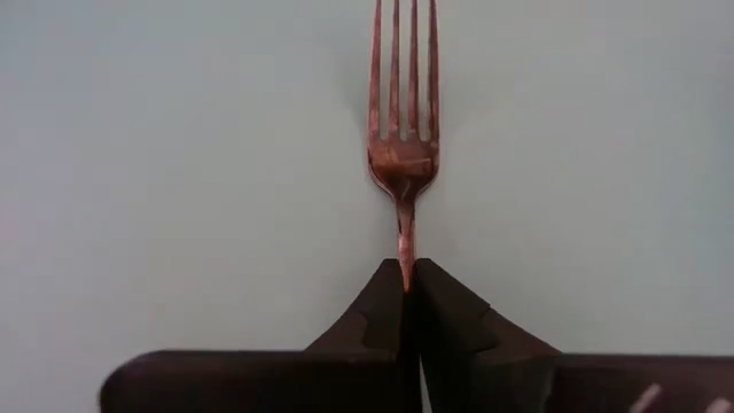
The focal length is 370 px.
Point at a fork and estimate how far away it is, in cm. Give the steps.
Position in the image: (401, 158)
Edges: (368, 146), (438, 146)
Apparent span = 438 - 368 = 70 px
True span ≈ 2.1 cm
Distance = focal length · true span / apparent span = 370 · 2.1 / 70 = 11.1 cm
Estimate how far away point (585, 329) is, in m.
0.10
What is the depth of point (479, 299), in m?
0.08
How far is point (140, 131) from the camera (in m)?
0.12
